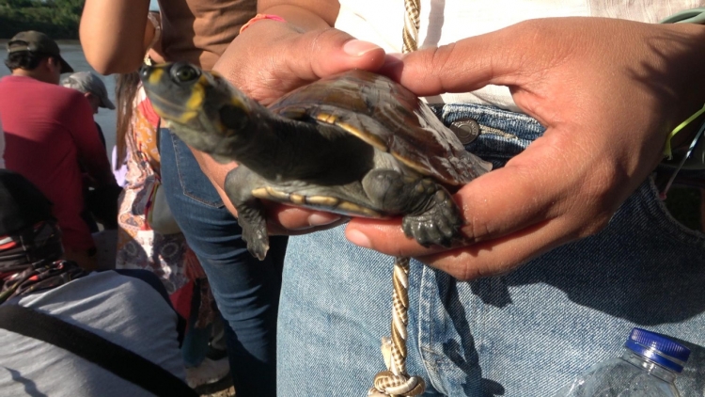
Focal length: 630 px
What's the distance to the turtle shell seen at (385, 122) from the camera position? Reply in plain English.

The camera sees the turtle shell seen at (385, 122) at a depth of 34 cm.

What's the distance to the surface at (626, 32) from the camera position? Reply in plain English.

The camera sees the surface at (626, 32) at a depth of 29 cm.

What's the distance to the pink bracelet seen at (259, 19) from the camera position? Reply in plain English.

The camera sees the pink bracelet seen at (259, 19) at a depth of 42 cm.

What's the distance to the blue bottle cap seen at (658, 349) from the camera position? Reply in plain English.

The camera sees the blue bottle cap seen at (658, 349) at a depth of 30 cm.

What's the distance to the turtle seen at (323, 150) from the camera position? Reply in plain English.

The camera sees the turtle seen at (323, 150) at a depth of 33 cm.

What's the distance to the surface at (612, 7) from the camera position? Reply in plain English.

The camera sees the surface at (612, 7) at a depth of 31 cm.

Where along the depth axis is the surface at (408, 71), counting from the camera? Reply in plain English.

From the viewpoint of this photo, the surface at (408, 71) is 33 cm away.

